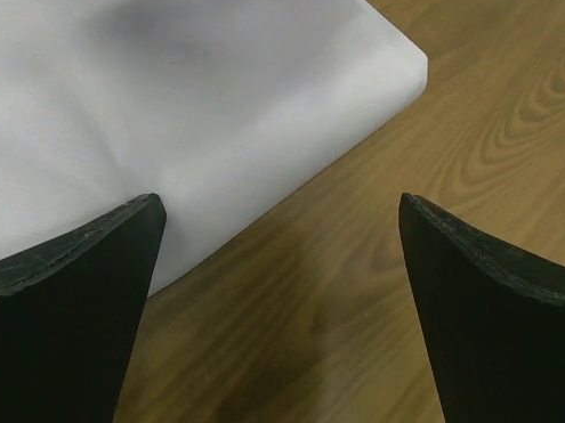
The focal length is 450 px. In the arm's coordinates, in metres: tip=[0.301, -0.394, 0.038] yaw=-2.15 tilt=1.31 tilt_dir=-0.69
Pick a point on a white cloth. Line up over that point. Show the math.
White cloth: at (207, 81)
Spot straight below the gripper: (260, 218)
Gap right in the picture ≈ -0.026 m
Gap up in the picture ≈ 0.047 m
Picture right, in the arm's axes = (cos(yaw), sin(yaw)) = (cos(-2.15), sin(-2.15)) = (-0.547, -0.837)
Picture up, in the arm's axes = (-sin(yaw), cos(yaw)) = (0.837, -0.547)
Move = gap right × picture right + gap up × picture up = -0.026 × (-0.547, -0.837) + 0.047 × (0.837, -0.547) = (0.054, -0.004) m
New position = tip + move = (0.301, -0.394) + (0.054, -0.004) = (0.355, -0.398) m
Length of the move = √(0.054² + (-0.004)²) = 0.054 m
Lined up to begin with (within 0.02 m)? 0.054 ≥ 0.02, so no
